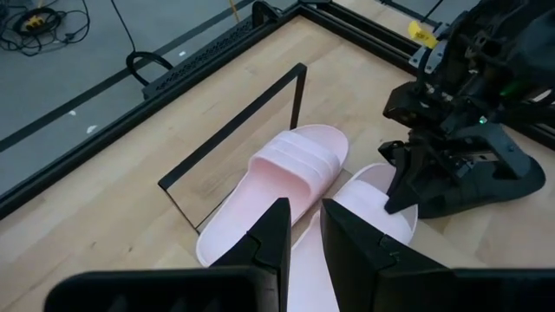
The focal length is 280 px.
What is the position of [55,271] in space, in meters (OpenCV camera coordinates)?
(-0.285, 0.144, 0.353)

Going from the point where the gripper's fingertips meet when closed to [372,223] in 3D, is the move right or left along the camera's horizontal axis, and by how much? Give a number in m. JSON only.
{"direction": "right", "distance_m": 0.089}

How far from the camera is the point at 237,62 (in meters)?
0.571

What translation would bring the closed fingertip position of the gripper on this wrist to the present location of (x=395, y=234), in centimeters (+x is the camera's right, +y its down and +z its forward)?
(11.4, 6.2, 19.1)

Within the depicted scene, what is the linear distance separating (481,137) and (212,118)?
1.279 feet

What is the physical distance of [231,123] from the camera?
0.877 ft

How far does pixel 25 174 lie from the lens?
4.342 ft

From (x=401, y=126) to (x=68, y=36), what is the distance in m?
2.242

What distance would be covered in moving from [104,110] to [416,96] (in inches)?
66.54

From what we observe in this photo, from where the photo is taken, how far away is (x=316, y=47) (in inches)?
24.18

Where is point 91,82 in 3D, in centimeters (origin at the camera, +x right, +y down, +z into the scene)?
(-111.7, -45.3, 165.0)

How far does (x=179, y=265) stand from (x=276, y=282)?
359mm

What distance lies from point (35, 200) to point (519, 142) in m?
0.805

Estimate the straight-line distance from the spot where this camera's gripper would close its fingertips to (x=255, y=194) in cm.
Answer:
23.7

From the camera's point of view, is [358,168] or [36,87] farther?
[36,87]

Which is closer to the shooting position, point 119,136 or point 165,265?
point 165,265

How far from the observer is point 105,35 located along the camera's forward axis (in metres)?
1.875

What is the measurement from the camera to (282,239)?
0.233ft

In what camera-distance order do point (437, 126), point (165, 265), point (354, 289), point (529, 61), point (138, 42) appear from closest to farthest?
point (354, 289) → point (529, 61) → point (437, 126) → point (165, 265) → point (138, 42)

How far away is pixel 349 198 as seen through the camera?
1.032 feet

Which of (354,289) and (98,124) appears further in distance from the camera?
(98,124)

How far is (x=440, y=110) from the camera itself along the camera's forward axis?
28.8 cm

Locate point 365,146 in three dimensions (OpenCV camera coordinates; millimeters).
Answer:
(147, -21, 482)

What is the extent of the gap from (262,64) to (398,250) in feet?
1.820

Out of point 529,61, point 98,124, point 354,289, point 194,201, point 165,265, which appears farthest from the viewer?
point 98,124

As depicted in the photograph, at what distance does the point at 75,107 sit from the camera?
155.3 centimetres

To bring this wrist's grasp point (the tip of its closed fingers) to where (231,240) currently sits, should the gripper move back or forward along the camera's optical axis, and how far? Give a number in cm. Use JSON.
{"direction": "forward", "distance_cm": 19.9}
